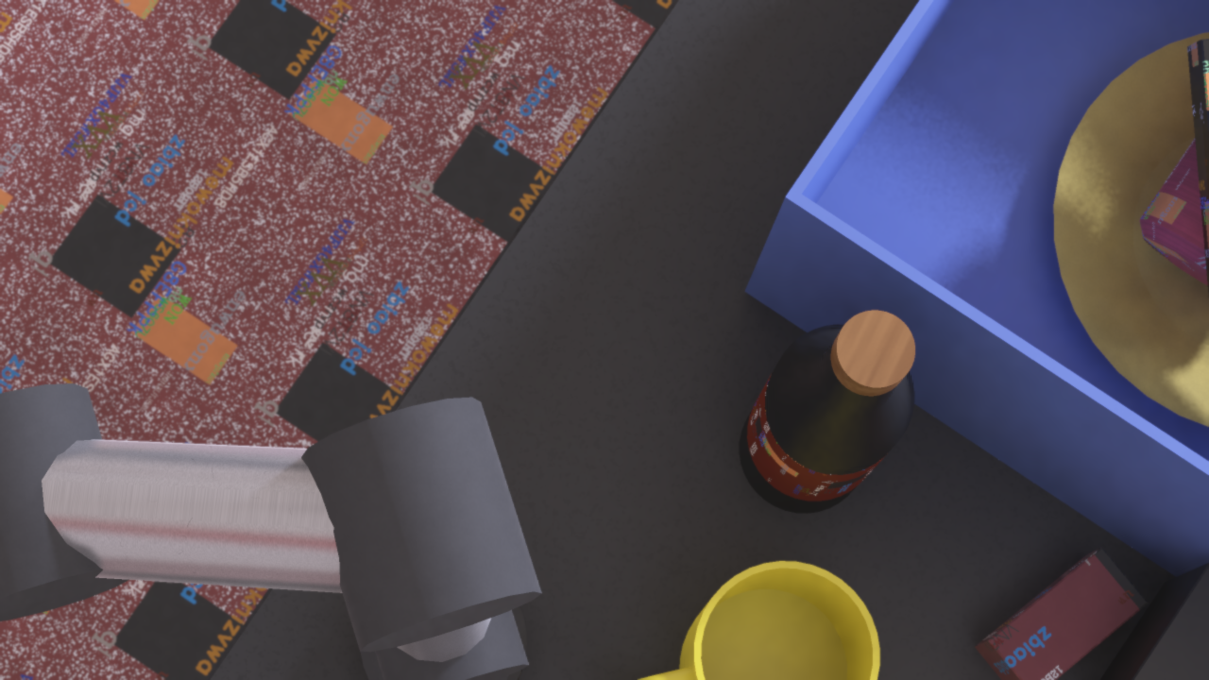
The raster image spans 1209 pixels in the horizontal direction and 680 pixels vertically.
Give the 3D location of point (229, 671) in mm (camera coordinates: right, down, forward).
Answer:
(-170, 151, 1158)

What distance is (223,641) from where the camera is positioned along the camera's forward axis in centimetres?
208.9

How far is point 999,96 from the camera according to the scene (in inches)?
48.36

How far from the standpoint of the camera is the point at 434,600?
734mm

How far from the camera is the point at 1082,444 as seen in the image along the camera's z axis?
1.091m

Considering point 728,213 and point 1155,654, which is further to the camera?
point 728,213

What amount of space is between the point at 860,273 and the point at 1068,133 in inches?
8.18

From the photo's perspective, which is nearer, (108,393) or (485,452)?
(485,452)

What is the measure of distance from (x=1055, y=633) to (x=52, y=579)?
525 mm

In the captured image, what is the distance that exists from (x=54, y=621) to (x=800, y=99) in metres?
1.075

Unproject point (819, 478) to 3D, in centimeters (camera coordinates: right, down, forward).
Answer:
(9.1, 5.9, 108.5)

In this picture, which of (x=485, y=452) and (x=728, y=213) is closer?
(x=485, y=452)

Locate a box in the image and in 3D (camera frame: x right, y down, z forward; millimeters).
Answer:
[1064, 621], at (207, 127, 1146)

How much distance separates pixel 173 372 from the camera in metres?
2.133

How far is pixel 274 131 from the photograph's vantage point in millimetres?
2181

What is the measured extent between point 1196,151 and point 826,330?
0.213m

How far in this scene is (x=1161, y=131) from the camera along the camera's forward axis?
1220mm

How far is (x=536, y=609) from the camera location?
1.170 meters
